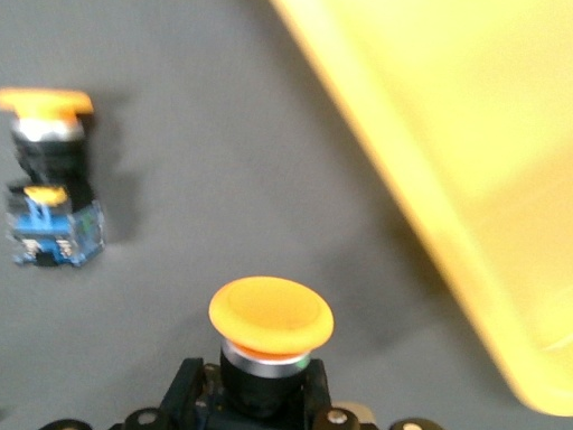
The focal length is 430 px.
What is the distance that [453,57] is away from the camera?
21.4 centimetres

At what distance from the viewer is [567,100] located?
0.727 feet

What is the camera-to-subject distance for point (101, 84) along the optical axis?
0.691 feet

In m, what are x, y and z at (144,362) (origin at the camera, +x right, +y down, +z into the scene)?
(-0.082, 0.085, 0.243)

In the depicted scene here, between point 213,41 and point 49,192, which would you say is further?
point 213,41

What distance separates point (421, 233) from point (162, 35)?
15.4cm

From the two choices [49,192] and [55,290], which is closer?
[49,192]

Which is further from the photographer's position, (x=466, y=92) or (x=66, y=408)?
(x=66, y=408)

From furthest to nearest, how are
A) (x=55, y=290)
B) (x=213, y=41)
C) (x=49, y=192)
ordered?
(x=55, y=290) > (x=213, y=41) > (x=49, y=192)

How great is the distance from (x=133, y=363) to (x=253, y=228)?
106mm

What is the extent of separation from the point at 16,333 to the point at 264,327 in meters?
0.179

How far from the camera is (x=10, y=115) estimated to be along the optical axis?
21.1 cm

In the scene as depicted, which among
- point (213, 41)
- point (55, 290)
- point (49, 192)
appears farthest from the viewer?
point (55, 290)

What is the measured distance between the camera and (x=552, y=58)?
217 mm

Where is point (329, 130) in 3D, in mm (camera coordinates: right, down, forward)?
(21, -42, 222)

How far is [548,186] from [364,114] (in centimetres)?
11.5

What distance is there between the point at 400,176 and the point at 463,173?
0.050 m

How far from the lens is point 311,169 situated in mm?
225

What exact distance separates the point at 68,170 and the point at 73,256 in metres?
0.040

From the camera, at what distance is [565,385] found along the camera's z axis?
23.1 cm

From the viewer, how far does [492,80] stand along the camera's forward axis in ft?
0.712

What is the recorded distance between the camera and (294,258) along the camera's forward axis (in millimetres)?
235

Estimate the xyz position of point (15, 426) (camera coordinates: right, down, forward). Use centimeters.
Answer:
(-16.3, 12.7, 24.6)
